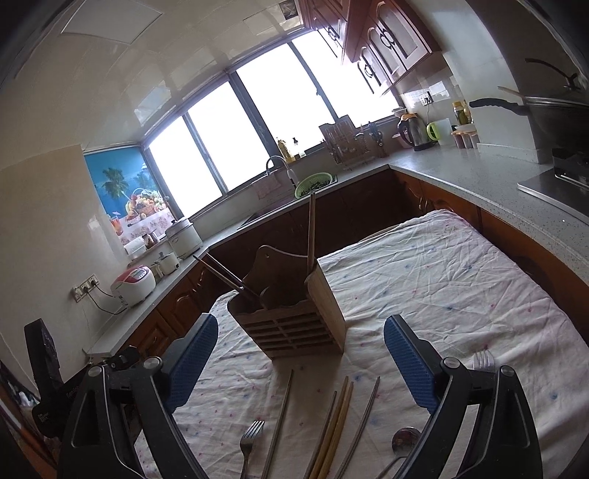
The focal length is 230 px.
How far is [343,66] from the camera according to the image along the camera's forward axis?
1.513 metres

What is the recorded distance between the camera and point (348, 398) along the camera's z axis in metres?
0.246

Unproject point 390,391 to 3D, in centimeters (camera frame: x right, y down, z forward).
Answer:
(11.3, 17.1, 22.6)

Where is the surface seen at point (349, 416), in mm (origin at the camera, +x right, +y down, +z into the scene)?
(62, 200, 221)

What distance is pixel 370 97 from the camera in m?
1.595

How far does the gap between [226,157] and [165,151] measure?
2.720 feet

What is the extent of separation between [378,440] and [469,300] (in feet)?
0.777

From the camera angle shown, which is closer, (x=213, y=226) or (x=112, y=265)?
(x=112, y=265)

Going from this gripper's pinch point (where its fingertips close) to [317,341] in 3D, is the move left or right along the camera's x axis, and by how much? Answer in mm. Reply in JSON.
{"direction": "right", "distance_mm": 27}

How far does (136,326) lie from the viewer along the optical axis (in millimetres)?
880

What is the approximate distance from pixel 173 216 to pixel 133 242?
84.6 cm

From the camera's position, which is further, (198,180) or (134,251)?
(198,180)

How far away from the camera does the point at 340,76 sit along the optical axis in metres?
1.610

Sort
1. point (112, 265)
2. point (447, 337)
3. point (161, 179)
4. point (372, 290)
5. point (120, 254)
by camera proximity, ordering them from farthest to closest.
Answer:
point (161, 179)
point (120, 254)
point (112, 265)
point (372, 290)
point (447, 337)

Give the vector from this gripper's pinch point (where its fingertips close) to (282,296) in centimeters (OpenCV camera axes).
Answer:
(-2.6, 2.9, 21.0)

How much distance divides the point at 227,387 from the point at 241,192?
1914 mm

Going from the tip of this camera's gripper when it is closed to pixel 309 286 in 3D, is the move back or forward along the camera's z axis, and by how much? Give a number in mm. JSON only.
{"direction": "forward", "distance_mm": 158}

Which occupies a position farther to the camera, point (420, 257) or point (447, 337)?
point (420, 257)

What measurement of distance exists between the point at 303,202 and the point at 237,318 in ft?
3.843

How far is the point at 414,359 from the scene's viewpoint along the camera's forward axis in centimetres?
7.6

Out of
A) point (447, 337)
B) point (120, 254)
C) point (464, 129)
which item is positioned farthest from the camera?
point (120, 254)

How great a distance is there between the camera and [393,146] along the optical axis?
60.46 inches

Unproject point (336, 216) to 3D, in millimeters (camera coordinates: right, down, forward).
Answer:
(240, -236, 1438)

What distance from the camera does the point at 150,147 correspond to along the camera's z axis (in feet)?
6.835

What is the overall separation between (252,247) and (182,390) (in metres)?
1.576

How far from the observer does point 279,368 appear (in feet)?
1.157

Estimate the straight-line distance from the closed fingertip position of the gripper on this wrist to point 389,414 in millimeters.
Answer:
196
